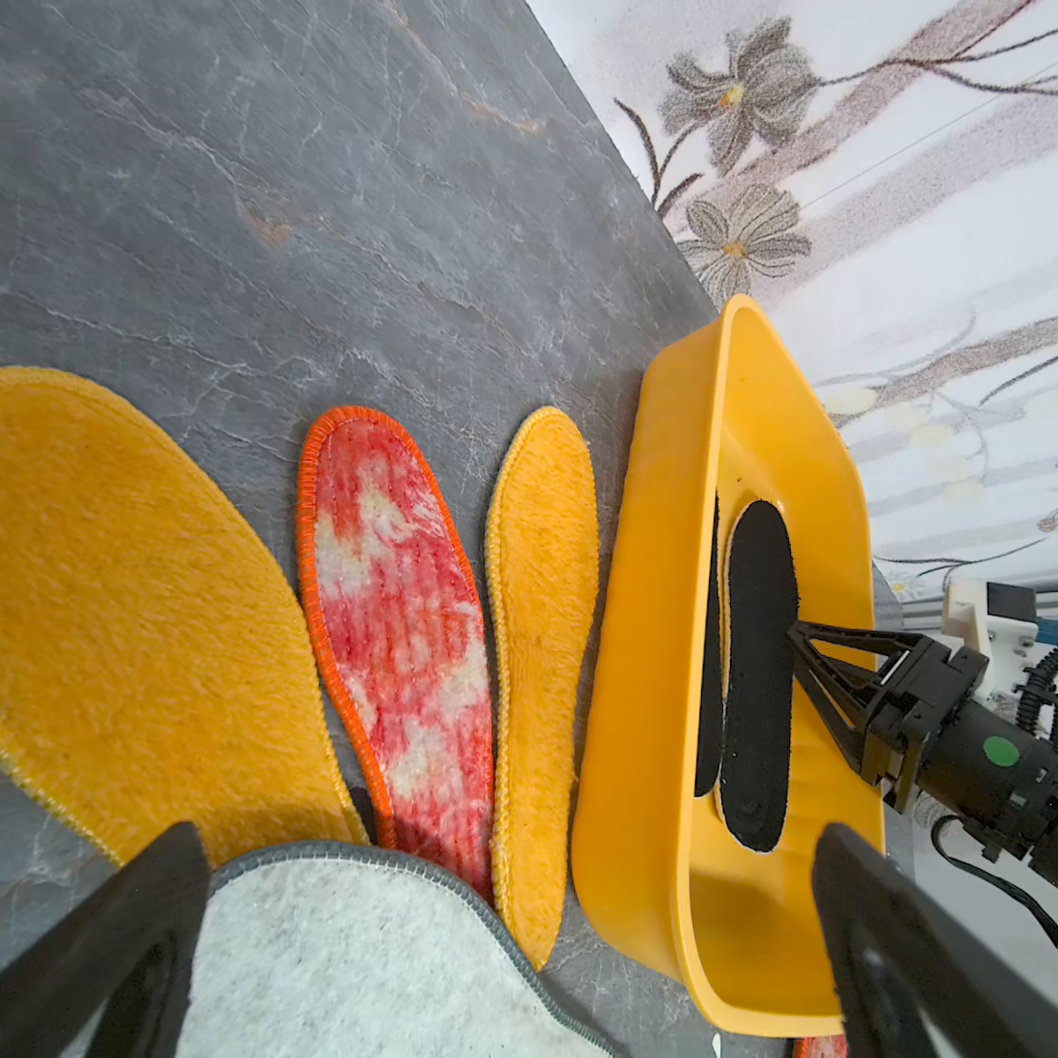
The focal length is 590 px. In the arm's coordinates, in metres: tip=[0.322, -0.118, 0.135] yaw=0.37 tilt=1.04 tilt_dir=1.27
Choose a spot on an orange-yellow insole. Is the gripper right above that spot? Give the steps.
Orange-yellow insole: pixel (115, 622)
Where the gripper would land: (232, 788)
Offset right in the picture ≈ -0.034 m
Offset up in the picture ≈ 0.041 m
Picture right, in the arm's axes = (cos(yaw), sin(yaw)) = (cos(0.37), sin(0.37)) = (0.932, 0.362)
Picture up, in the arm's axes = (-sin(yaw), cos(yaw)) = (-0.362, 0.932)
Move = offset right · picture right + offset up · picture up = -0.034 · (0.932, 0.362) + 0.041 · (-0.362, 0.932) = (-0.047, 0.026) m
Target = tip + move = (0.322, -0.118) + (-0.047, 0.026) = (0.275, -0.092) m
Length of the move = √((-0.047)² + 0.026²) = 0.054 m
Lined up (within 0.02 m)? 0.054 ≥ 0.02, so no
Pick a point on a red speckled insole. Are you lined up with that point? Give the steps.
Red speckled insole: pixel (386, 575)
Where the gripper would land: (232, 788)
Offset right in the picture ≈ 0.049 m
Offset up in the picture ≈ 0.065 m
Picture right, in the arm's axes = (cos(yaw), sin(yaw)) = (cos(0.37), sin(0.37)) = (0.932, 0.362)
Picture up, in the arm's axes = (-sin(yaw), cos(yaw)) = (-0.362, 0.932)
Move = offset right · picture right + offset up · picture up = 0.049 · (0.932, 0.362) + 0.065 · (-0.362, 0.932) = (0.022, 0.078) m
Target = tip + move = (0.322, -0.118) + (0.022, 0.078) = (0.344, -0.040) m
Length of the move = √(0.022² + 0.078²) = 0.081 m
Lined up (within 0.02 m)? 0.081 ≥ 0.02, so no
